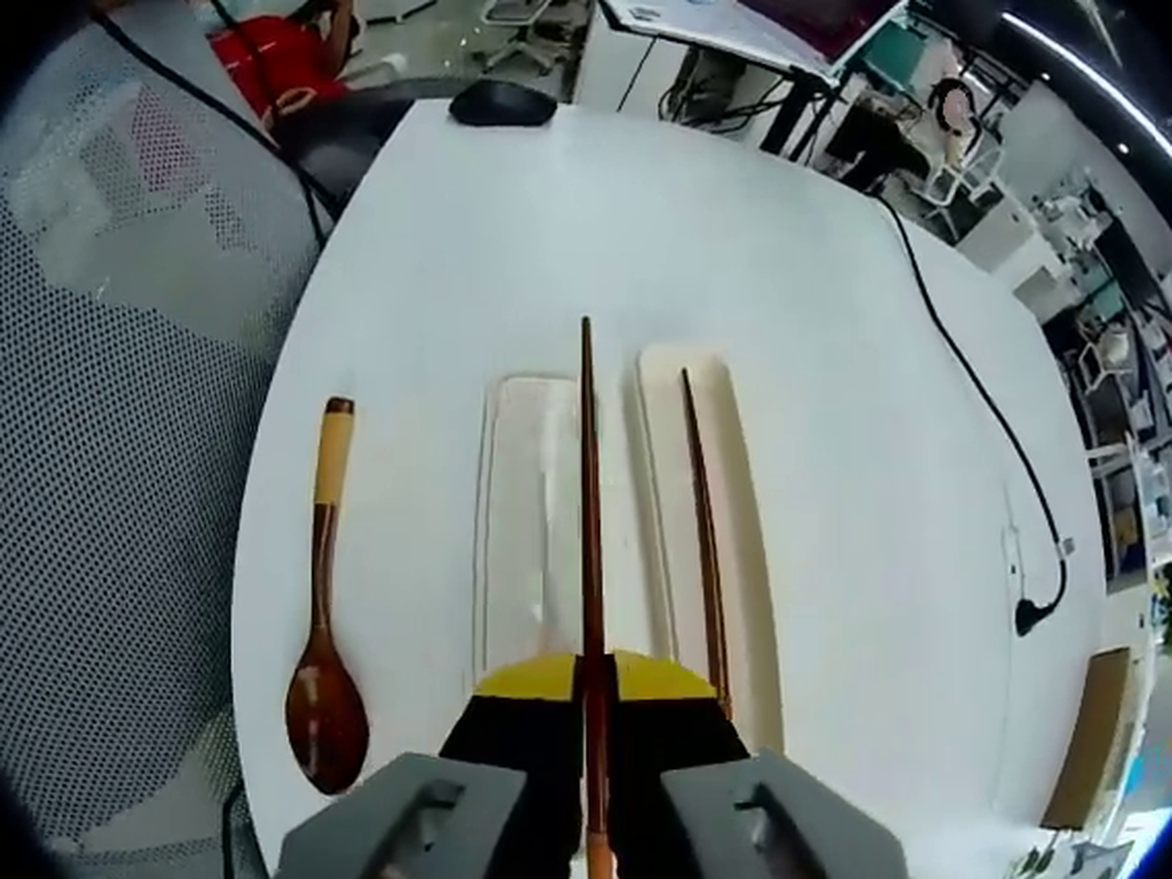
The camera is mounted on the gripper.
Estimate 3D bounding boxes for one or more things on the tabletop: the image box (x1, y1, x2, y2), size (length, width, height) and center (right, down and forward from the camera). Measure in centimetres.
1. brown wooden spoon: [285, 398, 369, 794], [18.3, 4.0, 2.1], [-11.5, 6.4, 15.4] cm

